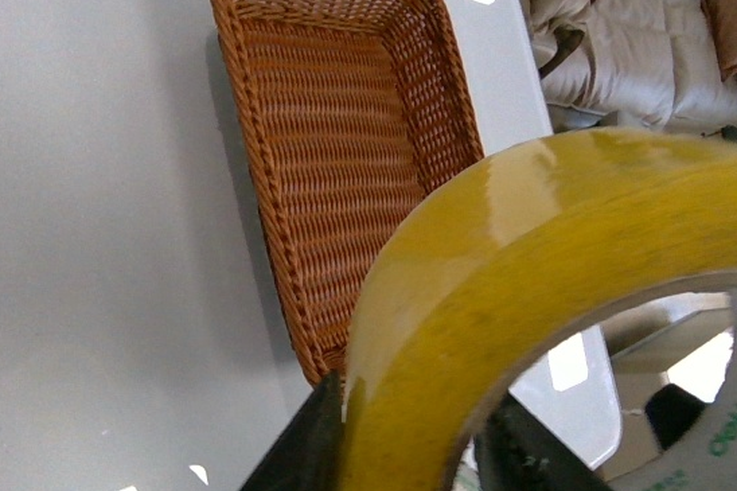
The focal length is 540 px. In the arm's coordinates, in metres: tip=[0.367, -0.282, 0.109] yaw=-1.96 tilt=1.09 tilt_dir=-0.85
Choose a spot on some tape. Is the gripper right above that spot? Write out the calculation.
Tape: pixel (495, 351)
Spot straight below the gripper: (39, 457)
Gap right in the image ≈ -0.014 m (as if seen from straight overhead; perspective puts the point's pixel right of the landing spot)
Gap up in the image ≈ 0.000 m
Image right, in the arm's axes = (cos(yaw), sin(yaw)) = (cos(-1.96), sin(-1.96)) = (-0.379, -0.925)
Image up, in the arm's axes = (-sin(yaw), cos(yaw)) = (0.925, -0.379)
Move = gap right × image right + gap up × image up = -0.014 × (-0.379, -0.925) + 0.000 × (0.925, -0.379) = (0.005, 0.013) m
Target = tip + move = (0.367, -0.282) + (0.005, 0.013) = (0.372, -0.269) m
Distance to move = √(0.005² + 0.013²) = 0.014 m
Lined up (within 0.02 m)? 0.014 < 0.02, so yes
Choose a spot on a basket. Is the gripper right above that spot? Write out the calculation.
Basket: pixel (348, 136)
Spot straight below the gripper: (39, 457)
Gap right in the image ≈ 0.172 m
Gap up in the image ≈ 0.275 m
Image right, in the arm's axes = (cos(yaw), sin(yaw)) = (cos(-1.96), sin(-1.96)) = (-0.379, -0.925)
Image up, in the arm's axes = (-sin(yaw), cos(yaw)) = (0.925, -0.379)
Move = gap right × image right + gap up × image up = 0.172 × (-0.379, -0.925) + 0.275 × (0.925, -0.379) = (0.189, -0.263) m
Target = tip + move = (0.367, -0.282) + (0.189, -0.263) = (0.556, -0.545) m
Distance to move = √(0.189² + (-0.263)²) = 0.324 m
Lined up (within 0.02 m)? 0.324 ≥ 0.02, so no
